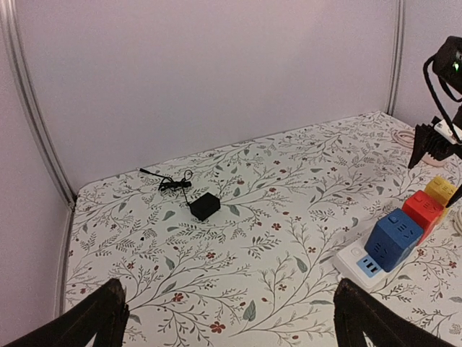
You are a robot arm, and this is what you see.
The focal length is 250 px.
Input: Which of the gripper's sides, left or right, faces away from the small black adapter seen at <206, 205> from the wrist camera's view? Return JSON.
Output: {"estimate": "right"}
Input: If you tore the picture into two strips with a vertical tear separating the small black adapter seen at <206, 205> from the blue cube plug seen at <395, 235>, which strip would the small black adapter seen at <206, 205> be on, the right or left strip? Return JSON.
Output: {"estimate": "left"}
